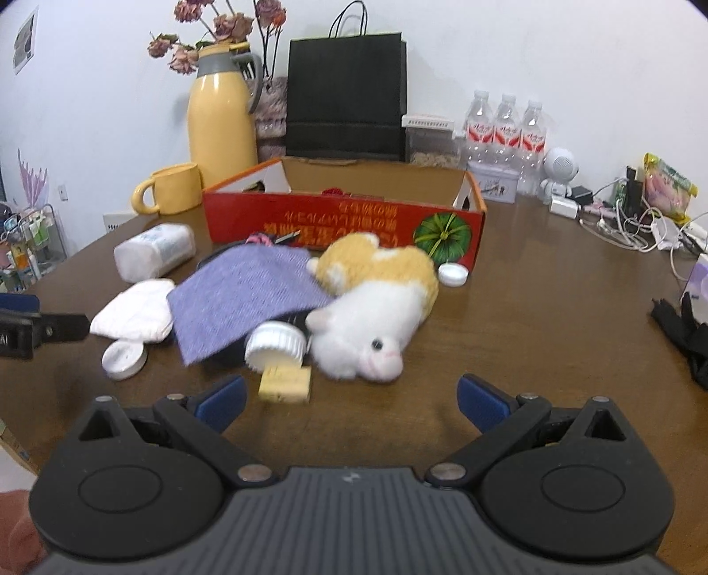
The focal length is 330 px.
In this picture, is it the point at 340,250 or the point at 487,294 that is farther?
the point at 487,294

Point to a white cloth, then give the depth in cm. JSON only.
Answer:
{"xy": [133, 312], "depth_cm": 24.3}

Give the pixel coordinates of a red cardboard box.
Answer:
(345, 226)

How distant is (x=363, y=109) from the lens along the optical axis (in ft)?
1.930

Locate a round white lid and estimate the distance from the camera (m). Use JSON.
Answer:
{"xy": [125, 359], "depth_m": 0.207}

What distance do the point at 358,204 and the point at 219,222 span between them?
0.585ft

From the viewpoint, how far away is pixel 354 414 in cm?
19.3

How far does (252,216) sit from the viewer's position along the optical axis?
1.181 ft

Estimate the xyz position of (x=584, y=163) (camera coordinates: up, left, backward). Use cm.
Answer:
(31.6, -55.0, -59.7)

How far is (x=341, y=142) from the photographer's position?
2.091 ft

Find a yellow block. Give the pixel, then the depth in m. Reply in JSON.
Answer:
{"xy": [286, 383], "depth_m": 0.196}

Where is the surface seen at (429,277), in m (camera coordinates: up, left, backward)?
(0.013, -0.056, -0.236)

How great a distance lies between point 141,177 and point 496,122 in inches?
43.82

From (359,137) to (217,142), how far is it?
0.929 ft

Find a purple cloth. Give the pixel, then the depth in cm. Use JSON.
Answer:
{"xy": [248, 297], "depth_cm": 21.6}

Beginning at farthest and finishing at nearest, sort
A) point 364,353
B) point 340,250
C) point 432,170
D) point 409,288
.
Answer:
point 432,170, point 340,250, point 409,288, point 364,353

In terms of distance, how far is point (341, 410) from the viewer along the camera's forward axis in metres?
0.195

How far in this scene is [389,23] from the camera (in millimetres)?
554

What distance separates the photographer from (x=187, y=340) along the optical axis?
0.193 m

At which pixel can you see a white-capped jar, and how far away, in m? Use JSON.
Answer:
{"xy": [277, 343], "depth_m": 0.194}

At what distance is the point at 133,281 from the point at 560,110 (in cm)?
86.0

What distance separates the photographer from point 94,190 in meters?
1.025

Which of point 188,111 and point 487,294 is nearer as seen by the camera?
point 487,294
